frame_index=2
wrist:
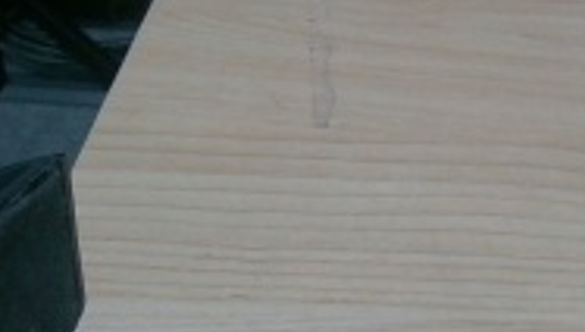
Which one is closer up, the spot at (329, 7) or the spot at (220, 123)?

the spot at (220, 123)

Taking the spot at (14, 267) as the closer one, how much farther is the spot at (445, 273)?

12 cm

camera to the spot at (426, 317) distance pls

18 cm

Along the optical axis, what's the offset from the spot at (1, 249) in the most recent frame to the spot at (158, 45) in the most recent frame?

23 cm

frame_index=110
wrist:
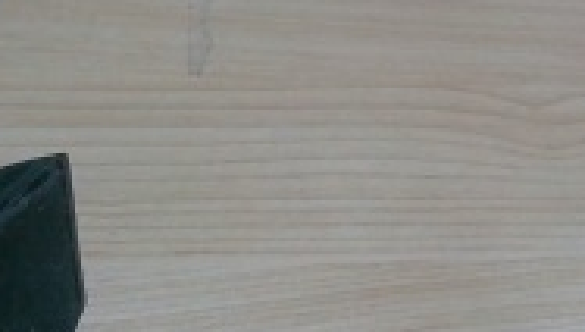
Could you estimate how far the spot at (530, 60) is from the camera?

27 cm

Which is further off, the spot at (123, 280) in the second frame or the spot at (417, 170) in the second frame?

the spot at (417, 170) in the second frame

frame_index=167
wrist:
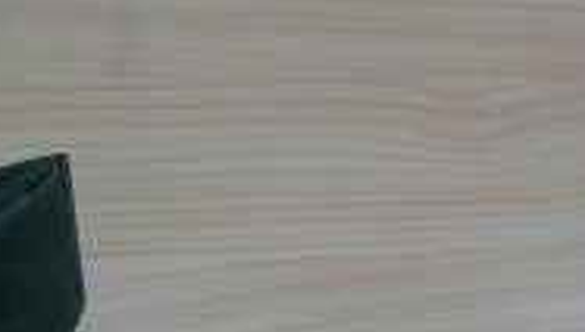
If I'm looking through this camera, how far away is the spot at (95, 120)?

22 cm

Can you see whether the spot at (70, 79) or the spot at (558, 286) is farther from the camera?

the spot at (70, 79)

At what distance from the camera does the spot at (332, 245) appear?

19 cm

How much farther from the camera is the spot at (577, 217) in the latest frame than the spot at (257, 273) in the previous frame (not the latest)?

3 cm

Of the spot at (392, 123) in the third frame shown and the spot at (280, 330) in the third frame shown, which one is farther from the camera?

the spot at (392, 123) in the third frame shown

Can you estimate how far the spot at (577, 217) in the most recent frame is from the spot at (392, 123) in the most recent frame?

7 cm

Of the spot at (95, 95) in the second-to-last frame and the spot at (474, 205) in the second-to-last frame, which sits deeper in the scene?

the spot at (95, 95) in the second-to-last frame

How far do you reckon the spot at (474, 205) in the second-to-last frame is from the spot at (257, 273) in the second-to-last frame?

7 cm

